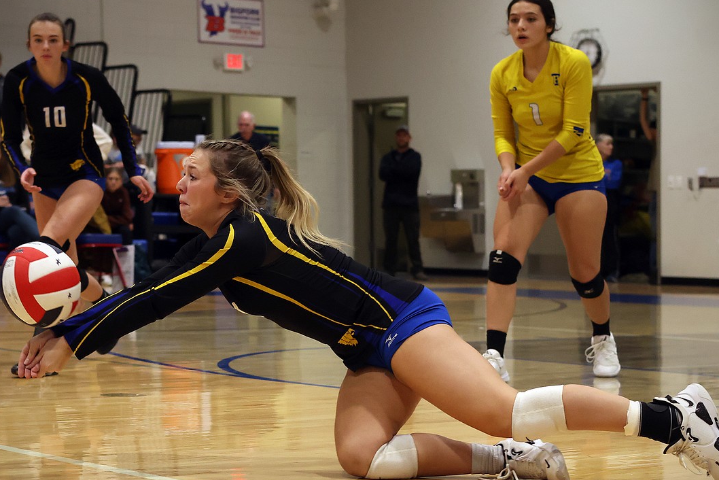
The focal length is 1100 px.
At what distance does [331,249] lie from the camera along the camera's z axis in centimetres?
307

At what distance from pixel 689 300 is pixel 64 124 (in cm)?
699

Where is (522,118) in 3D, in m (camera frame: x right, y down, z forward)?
(0.76, -0.56, 5.12)

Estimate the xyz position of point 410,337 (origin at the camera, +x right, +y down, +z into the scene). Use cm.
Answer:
(14, 26, 293)

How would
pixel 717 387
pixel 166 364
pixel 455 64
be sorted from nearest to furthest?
pixel 717 387 → pixel 166 364 → pixel 455 64

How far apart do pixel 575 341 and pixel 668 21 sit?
27.0ft

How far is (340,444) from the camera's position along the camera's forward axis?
9.65 ft

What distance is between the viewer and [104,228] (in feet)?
35.6

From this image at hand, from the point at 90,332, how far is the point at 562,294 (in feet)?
30.5

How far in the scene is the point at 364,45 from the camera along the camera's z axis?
57.8 ft

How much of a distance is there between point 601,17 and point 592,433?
11.5 m

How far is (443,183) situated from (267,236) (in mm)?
13528

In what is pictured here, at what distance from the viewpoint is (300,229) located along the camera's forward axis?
119 inches

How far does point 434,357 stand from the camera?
287 centimetres

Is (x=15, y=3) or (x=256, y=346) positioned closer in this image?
(x=256, y=346)

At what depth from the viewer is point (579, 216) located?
5000 mm

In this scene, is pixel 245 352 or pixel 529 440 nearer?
pixel 529 440

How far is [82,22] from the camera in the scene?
49.0 feet

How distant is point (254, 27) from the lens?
55.0 feet

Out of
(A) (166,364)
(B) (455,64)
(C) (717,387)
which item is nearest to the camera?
(C) (717,387)

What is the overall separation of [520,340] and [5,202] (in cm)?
589

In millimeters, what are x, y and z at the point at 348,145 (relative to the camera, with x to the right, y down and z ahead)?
(-184, -1546, 18123)

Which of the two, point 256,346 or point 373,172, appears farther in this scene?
point 373,172
